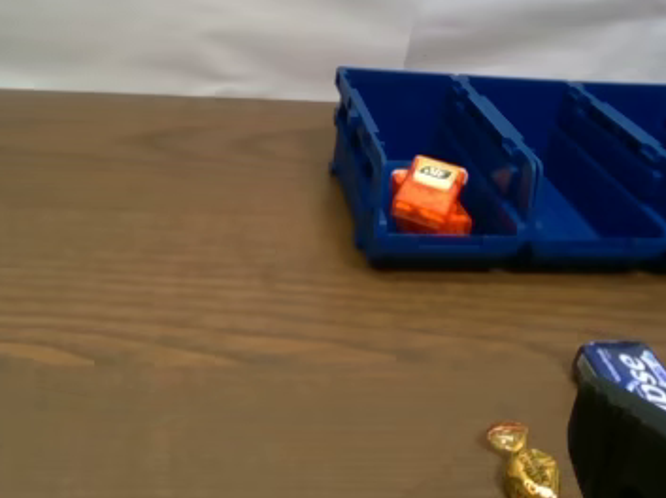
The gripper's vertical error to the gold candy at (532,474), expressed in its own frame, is 0.161 meters down.
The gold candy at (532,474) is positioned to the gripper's right.
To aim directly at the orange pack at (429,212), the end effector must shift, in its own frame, down.
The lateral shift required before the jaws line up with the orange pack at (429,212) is 0.089 meters right.
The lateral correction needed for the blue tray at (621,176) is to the right.
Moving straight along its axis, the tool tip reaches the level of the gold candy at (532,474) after 0.121 meters.
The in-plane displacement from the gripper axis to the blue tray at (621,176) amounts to 0.234 meters right and 0.113 meters down.
